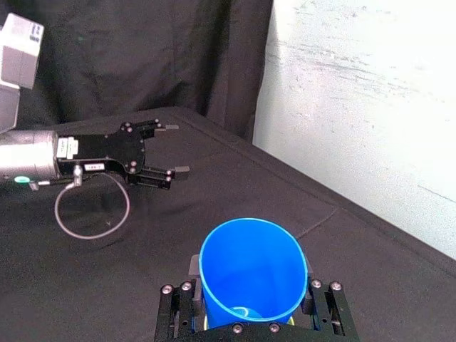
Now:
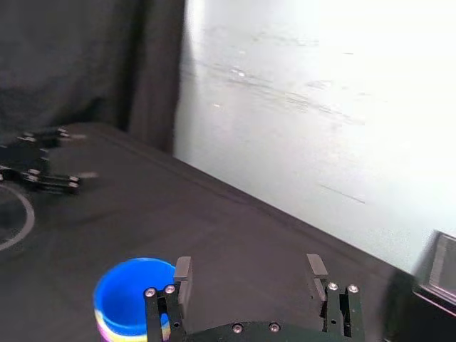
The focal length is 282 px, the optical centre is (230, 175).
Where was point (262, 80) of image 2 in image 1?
[357, 62]
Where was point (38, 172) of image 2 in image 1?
[136, 163]
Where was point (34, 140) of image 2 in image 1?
[131, 129]
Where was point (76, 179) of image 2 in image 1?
[170, 172]
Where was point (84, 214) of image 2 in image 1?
[172, 202]
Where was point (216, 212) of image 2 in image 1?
[304, 212]
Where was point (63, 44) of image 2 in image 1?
[153, 30]
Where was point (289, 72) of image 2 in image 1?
[393, 53]
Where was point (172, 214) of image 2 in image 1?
[257, 209]
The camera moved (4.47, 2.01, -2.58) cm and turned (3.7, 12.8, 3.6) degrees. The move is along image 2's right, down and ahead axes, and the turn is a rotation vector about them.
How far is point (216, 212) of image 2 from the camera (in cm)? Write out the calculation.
In image 1: (304, 212)
Lens distortion: small
Corrected for the turn = (304, 212) rotated by (-3.7, -12.8, -3.6) degrees = (242, 227)
Shift in x = 242 - 216 = 26 px
Pixels from centre = 242 - 230 = 12 px
Depth = (focal length × move right - pixels from centre × move ahead) / shift = (282 × 4.47 - 12 × (-2.58)) / 26 = (1260.54 - (-30.96)) / 26 = 1291.5 / 26 = 49.7 cm
